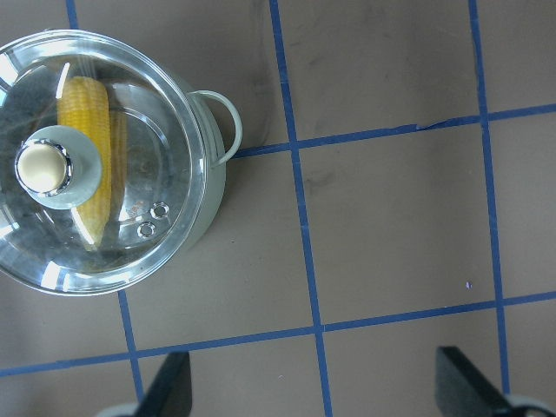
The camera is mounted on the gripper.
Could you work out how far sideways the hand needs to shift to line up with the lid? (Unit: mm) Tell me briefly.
175mm to the left, approximately.
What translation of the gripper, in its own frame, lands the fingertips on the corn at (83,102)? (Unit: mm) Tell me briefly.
I'd say 208mm to the left, 141mm up and 253mm forward.
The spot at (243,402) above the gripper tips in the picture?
No.
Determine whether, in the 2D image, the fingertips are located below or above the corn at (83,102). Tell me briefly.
The fingertips appear below the corn at (83,102) in the 2D image.
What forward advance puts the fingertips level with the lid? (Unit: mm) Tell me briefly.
Roughly 168mm.
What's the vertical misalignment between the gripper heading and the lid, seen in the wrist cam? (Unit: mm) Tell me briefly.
I'd say 78mm up.
